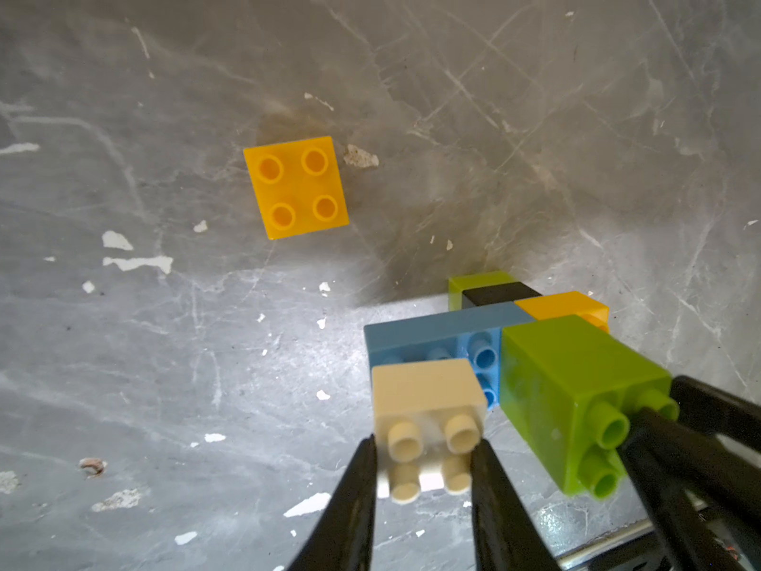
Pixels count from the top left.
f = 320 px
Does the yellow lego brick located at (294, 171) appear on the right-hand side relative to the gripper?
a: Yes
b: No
b

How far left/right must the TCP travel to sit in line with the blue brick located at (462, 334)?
Right 0.6 in.

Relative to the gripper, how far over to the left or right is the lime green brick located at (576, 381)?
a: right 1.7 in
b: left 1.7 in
a

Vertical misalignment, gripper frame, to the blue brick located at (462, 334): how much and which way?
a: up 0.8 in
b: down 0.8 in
a

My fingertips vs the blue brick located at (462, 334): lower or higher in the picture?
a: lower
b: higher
a

